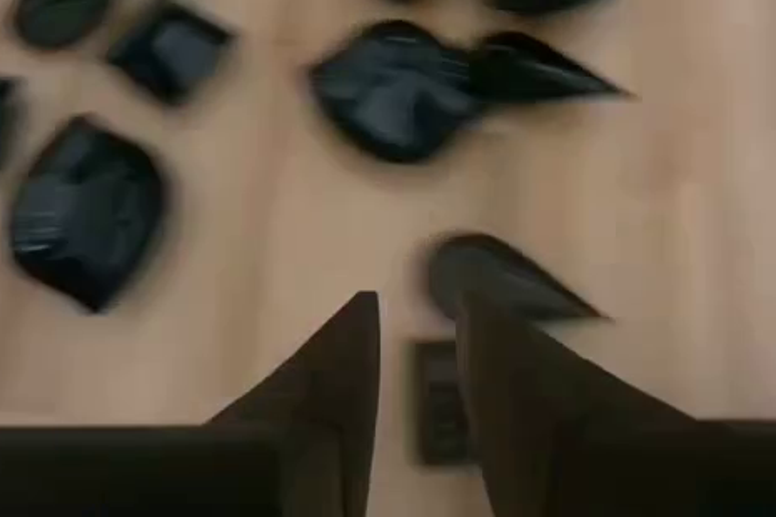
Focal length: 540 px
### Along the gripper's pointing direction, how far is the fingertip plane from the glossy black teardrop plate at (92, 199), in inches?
6.6 in.

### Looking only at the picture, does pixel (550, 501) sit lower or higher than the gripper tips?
Lower.

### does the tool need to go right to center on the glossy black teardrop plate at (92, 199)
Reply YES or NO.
NO.

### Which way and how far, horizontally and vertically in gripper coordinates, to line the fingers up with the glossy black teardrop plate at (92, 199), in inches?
Left: 6.1 in, down: 1.3 in.

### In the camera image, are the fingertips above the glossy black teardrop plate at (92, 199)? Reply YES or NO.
NO.

